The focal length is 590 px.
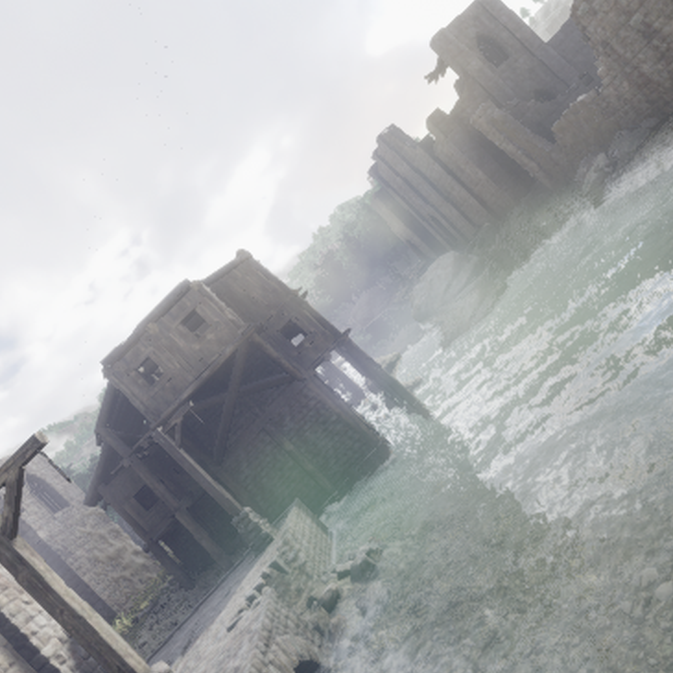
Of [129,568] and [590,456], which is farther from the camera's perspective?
[129,568]

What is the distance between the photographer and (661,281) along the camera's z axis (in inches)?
571

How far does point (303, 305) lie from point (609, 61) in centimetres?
1777

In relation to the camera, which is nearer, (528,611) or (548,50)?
(528,611)

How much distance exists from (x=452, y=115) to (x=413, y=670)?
3865 centimetres

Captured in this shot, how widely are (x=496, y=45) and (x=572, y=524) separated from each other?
137 feet

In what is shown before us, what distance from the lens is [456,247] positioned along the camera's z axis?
187ft

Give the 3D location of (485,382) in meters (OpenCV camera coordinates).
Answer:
(5.36, 1.56, 20.88)

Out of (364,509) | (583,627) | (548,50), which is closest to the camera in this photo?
(583,627)

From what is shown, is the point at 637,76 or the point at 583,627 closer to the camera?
the point at 583,627

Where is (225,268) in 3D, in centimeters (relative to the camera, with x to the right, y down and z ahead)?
(-461, -298, 2510)

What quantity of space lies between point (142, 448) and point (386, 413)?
12.5 meters

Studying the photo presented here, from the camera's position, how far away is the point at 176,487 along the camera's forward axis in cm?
2694

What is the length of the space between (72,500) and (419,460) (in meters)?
25.0

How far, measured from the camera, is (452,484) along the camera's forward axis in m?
15.1

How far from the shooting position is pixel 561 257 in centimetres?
2689

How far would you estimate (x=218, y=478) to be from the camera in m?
26.9

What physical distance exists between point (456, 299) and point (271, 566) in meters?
28.6

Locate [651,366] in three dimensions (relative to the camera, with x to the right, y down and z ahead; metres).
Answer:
(6.14, 0.54, 11.19)

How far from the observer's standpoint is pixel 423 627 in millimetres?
10323

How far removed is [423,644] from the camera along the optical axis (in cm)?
988

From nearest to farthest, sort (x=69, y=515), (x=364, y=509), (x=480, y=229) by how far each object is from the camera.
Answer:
(x=364, y=509)
(x=69, y=515)
(x=480, y=229)

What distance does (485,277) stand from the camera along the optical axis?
4054 cm
